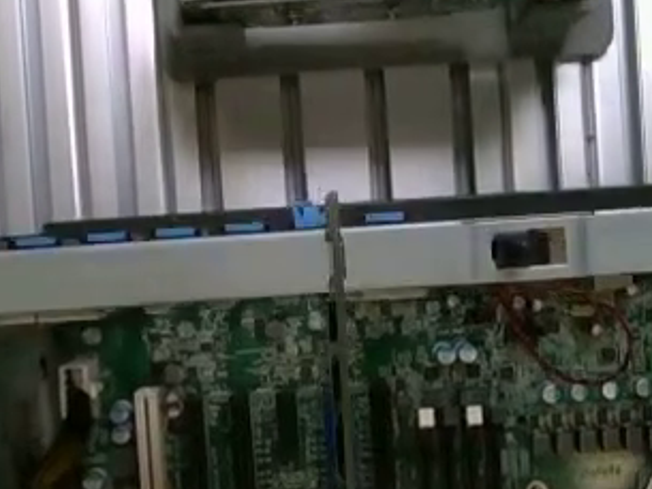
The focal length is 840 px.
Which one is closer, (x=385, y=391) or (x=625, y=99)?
(x=385, y=391)

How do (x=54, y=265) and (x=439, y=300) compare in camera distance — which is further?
(x=439, y=300)

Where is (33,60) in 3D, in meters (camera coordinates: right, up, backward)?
(-0.136, 0.085, -0.389)

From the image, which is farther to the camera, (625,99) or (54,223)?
(625,99)

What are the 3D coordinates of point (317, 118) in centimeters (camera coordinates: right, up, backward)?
(-0.4, 5.9, -39.7)

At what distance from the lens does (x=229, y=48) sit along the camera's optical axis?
38.3cm

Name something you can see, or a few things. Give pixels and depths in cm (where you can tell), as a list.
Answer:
- motherboard (244, 423): 36.8 cm
- ram (336, 383)

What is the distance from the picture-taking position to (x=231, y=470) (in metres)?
0.37

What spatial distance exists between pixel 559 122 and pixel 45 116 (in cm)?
24.0

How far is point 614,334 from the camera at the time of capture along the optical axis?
38.3 cm

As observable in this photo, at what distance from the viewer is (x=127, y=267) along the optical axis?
221mm

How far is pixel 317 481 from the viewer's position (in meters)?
0.38

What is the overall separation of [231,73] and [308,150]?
0.05 m

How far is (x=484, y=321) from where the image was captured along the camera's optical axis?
378 mm

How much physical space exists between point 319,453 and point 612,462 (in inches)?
5.20

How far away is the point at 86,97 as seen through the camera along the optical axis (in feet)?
1.28

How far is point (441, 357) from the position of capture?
0.37m

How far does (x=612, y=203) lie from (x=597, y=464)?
11.8cm
